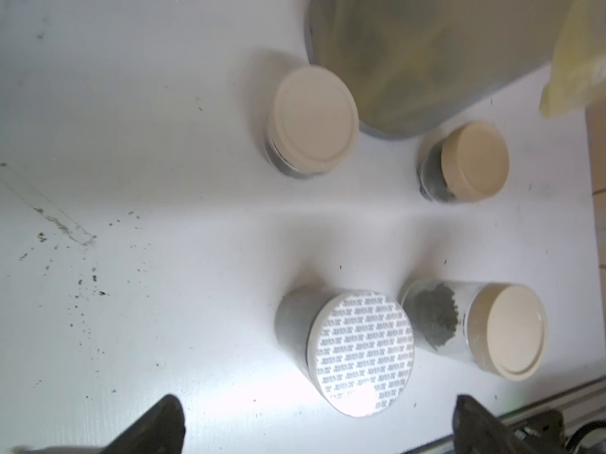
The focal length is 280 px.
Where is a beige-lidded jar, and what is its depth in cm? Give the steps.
Position in the image: (312, 124)
Opposite edges: (270, 112), (357, 136)
Apparent size = sqrt((357 - 270)**2 + (136 - 112)**2) = 90 px
Actual size ~ 7.8 cm
Distance = focal length * actual size / apparent size = 280 * 7.8 / 90 = 24.3 cm
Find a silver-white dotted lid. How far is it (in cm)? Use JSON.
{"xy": [360, 352], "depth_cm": 19.8}
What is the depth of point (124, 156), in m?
0.26
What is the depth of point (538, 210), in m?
0.46
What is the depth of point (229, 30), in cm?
29.5
